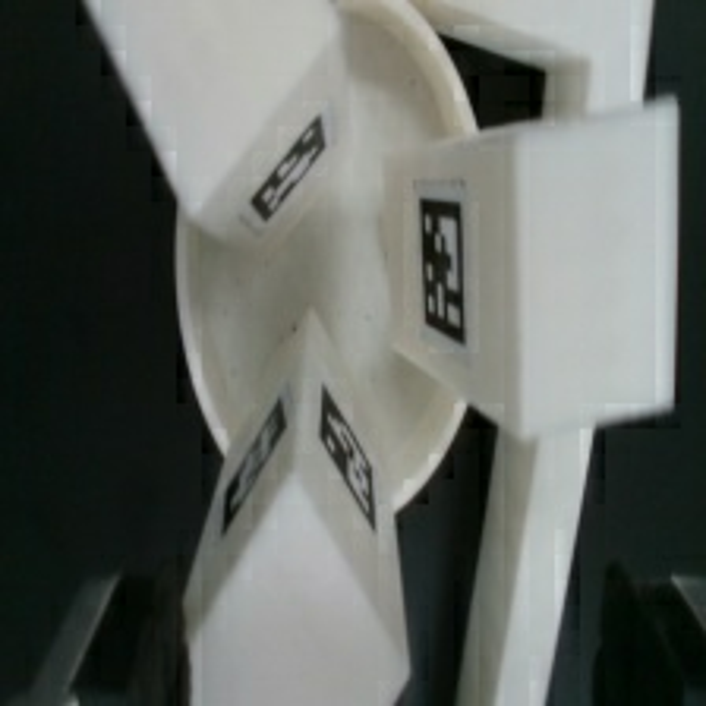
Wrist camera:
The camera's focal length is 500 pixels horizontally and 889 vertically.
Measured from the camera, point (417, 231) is 14 cm away.
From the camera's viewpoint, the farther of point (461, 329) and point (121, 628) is point (461, 329).
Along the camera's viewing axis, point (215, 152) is 9 cm out.
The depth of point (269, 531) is 9 cm.
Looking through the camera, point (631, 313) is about 11 cm away.
